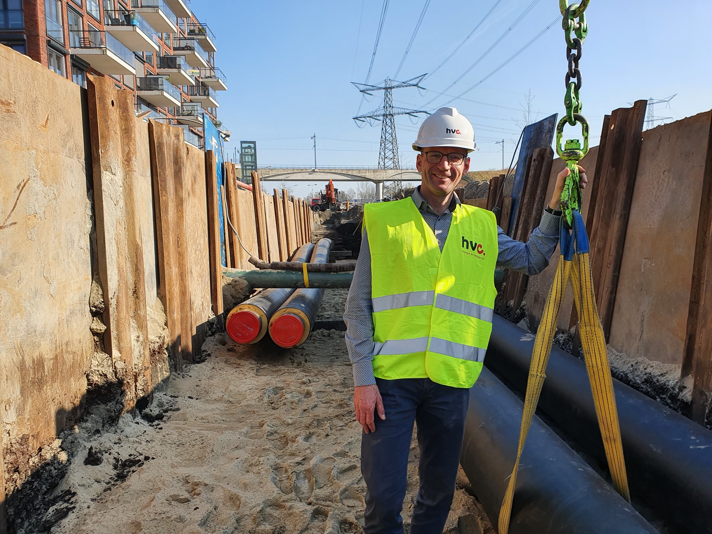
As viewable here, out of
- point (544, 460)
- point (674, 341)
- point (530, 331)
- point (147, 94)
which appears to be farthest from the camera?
point (147, 94)

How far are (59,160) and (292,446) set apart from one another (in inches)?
110

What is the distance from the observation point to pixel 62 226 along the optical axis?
10.1 ft

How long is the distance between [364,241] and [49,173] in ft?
7.28

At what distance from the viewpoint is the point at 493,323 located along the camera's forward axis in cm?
543

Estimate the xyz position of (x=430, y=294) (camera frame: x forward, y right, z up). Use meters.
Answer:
(2.13, 0.35, -0.13)

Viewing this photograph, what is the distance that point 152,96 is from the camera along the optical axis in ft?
128

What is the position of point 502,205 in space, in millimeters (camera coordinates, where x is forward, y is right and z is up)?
(7750, 2513, 1064)

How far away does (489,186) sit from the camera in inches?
344

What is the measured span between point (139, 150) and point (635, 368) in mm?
4866

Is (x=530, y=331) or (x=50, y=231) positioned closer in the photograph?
(x=50, y=231)

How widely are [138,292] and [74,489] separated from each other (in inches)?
62.9

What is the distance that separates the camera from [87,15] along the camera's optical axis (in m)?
30.8

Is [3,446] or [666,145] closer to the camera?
[3,446]

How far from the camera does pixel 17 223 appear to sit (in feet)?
8.79

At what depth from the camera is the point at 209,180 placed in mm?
6176

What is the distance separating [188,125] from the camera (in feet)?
153

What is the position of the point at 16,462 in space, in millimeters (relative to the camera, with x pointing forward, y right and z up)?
(2617, -1967, -1133)

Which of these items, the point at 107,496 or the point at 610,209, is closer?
the point at 107,496

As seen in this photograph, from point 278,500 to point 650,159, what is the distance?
4267 millimetres

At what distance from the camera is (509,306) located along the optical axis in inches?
267

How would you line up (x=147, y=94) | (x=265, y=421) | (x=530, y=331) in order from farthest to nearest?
(x=147, y=94), (x=530, y=331), (x=265, y=421)

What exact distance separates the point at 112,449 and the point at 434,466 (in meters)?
2.53
